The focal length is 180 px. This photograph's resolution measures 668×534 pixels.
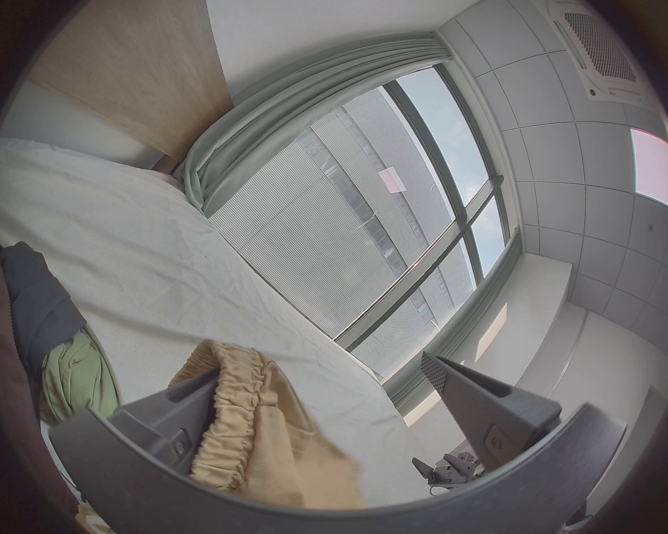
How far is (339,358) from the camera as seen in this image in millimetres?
1001

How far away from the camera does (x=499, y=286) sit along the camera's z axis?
176.5 centimetres

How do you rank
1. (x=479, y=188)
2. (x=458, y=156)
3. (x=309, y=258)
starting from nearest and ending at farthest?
(x=309, y=258) < (x=458, y=156) < (x=479, y=188)

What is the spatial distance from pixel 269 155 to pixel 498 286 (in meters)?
2.700

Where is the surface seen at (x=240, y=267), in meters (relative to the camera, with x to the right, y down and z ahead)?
(-0.437, 0.000, 0.790)

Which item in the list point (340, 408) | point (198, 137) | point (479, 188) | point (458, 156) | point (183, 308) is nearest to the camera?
point (183, 308)

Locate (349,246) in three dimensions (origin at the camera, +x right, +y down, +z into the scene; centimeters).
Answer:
(10.9, -15.0, 126.8)

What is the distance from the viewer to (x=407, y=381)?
60.67 inches

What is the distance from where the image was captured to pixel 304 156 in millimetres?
1000

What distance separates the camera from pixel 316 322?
1.345 metres

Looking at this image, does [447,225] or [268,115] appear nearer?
[268,115]

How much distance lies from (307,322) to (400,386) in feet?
4.095

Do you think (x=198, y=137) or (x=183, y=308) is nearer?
(x=183, y=308)

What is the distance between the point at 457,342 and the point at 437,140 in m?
2.057

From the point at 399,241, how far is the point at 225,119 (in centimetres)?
138.8

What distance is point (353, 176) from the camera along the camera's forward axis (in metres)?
1.137

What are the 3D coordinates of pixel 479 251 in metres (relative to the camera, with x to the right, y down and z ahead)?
(1.698, -0.183, 1.752)

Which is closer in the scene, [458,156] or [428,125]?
[428,125]

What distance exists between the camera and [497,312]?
170.1cm

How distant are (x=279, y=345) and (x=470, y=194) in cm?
221.4

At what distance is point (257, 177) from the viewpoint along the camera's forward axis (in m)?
0.947

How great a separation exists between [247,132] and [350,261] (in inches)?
40.07

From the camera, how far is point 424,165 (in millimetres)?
1308
